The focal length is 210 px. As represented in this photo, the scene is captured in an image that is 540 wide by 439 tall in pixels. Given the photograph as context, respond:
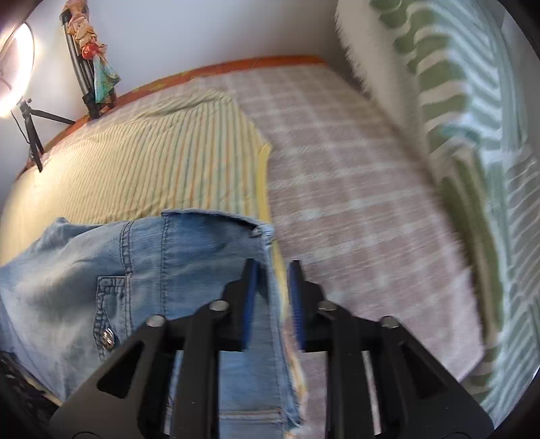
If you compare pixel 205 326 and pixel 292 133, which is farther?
pixel 292 133

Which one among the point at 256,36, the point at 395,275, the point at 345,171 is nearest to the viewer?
the point at 395,275

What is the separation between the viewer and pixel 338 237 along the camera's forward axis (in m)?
0.186

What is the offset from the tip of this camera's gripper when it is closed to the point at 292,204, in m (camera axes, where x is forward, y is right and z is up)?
(0.073, 0.021, 0.045)

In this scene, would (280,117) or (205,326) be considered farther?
(280,117)

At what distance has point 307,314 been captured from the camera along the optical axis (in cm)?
7.6

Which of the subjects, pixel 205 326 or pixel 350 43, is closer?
pixel 205 326

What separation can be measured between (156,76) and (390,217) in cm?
52.6

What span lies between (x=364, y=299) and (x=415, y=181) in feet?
0.543

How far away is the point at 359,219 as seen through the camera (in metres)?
0.193

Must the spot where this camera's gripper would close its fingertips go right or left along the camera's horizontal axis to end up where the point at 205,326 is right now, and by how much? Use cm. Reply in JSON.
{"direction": "left", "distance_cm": 2.5}

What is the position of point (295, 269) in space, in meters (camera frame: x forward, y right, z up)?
(0.108, 0.014, -0.031)

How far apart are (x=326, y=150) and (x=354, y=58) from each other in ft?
0.761

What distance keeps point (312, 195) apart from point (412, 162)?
0.162 metres

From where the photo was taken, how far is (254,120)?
0.258 m

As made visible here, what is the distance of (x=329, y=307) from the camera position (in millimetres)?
77

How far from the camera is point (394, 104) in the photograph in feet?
0.809

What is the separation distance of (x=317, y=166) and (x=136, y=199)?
211 millimetres

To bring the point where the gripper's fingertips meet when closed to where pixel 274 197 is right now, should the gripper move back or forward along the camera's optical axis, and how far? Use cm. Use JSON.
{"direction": "forward", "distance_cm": 7.6}

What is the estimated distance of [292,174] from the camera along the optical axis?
219 millimetres

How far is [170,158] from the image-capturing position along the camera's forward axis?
0.226 m

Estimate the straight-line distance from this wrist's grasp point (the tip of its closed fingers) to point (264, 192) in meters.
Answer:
0.094

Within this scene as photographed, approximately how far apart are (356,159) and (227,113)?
18.2 centimetres

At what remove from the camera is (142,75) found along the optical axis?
0.327 m

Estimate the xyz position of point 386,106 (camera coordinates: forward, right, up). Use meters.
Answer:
(0.266, 0.194, 0.175)

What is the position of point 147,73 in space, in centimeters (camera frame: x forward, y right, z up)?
(32.9, -27.8, 31.8)

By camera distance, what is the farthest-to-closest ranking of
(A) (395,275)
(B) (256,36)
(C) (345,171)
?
1. (B) (256,36)
2. (C) (345,171)
3. (A) (395,275)
